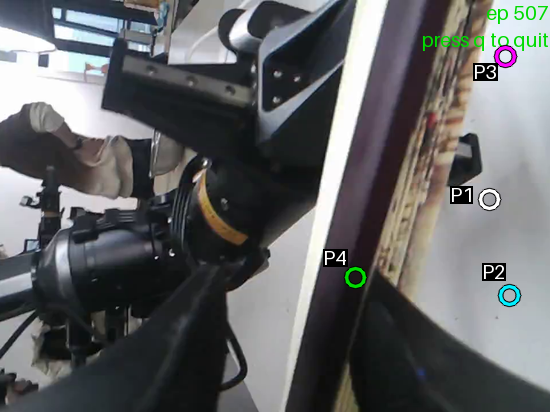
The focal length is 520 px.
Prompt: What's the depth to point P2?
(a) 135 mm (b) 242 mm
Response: (b) 242 mm

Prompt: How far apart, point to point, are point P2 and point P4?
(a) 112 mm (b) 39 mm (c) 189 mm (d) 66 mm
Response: (c) 189 mm

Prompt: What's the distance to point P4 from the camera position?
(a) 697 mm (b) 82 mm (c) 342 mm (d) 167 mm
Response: (b) 82 mm

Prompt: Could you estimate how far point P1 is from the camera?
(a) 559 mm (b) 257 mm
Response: (b) 257 mm

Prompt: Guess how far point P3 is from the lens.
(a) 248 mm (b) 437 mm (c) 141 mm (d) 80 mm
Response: (a) 248 mm

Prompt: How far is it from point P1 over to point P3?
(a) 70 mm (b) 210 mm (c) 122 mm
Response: (a) 70 mm

